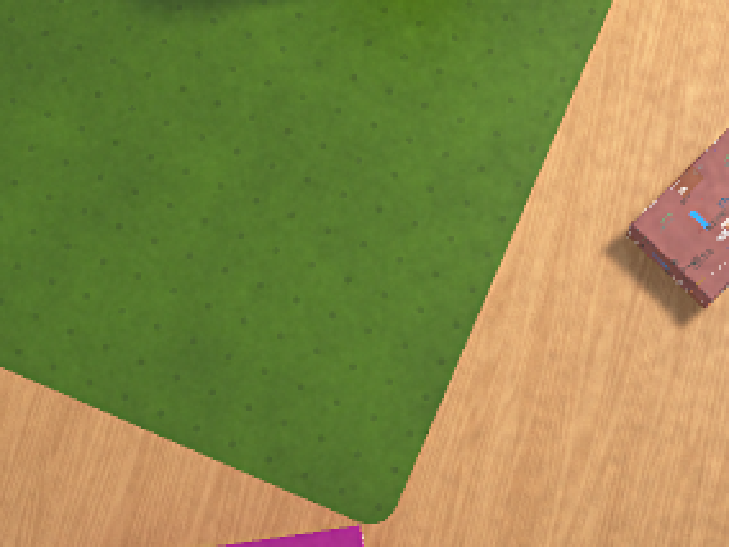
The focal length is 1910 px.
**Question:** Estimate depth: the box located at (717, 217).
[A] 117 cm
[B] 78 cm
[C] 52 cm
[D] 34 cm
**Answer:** A

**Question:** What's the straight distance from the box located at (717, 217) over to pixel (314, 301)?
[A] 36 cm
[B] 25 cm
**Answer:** B

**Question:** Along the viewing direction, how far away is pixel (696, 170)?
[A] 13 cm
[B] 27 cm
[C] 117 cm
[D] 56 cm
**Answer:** C

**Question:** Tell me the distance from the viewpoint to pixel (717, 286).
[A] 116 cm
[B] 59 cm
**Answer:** A

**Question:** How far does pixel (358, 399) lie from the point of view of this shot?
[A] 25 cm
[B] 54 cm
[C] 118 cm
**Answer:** C

